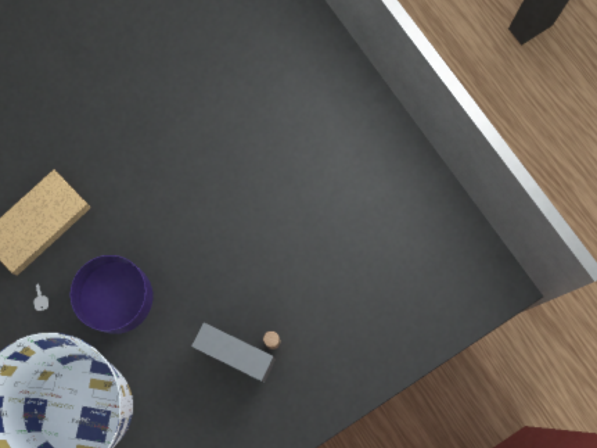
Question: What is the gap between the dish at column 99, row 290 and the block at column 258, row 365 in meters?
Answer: 0.113 meters

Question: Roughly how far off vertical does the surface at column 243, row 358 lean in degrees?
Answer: 90°

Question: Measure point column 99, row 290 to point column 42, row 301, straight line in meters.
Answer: 0.106 meters

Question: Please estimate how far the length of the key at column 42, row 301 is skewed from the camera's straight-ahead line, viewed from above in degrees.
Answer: 12°

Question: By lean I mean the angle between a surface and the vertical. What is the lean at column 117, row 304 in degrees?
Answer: 90°

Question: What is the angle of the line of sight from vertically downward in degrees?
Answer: 15°

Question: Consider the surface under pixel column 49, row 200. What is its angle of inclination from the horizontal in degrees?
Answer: 0°

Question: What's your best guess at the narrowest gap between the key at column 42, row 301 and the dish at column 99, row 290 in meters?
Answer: 0.059 meters

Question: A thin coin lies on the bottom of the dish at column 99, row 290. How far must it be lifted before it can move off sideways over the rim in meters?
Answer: 0.054 meters

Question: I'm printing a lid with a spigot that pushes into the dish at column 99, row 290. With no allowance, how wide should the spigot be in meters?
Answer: 0.130 meters

